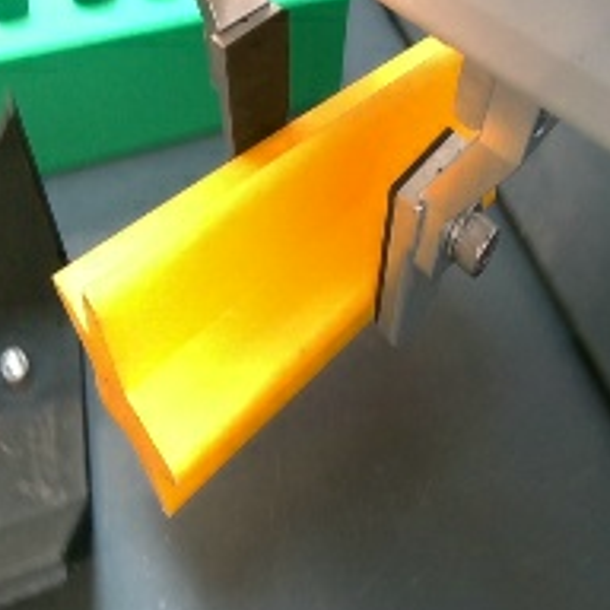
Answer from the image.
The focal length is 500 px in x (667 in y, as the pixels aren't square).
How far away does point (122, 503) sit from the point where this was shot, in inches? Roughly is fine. Estimated at 7 in.
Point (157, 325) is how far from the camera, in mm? Around 131 mm.
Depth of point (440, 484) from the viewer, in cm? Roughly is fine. I'd say 19 cm.
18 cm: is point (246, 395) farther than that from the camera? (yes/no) no
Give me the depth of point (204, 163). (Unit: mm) Point (204, 163) sits about 264 mm away.
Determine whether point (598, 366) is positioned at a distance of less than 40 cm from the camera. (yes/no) yes
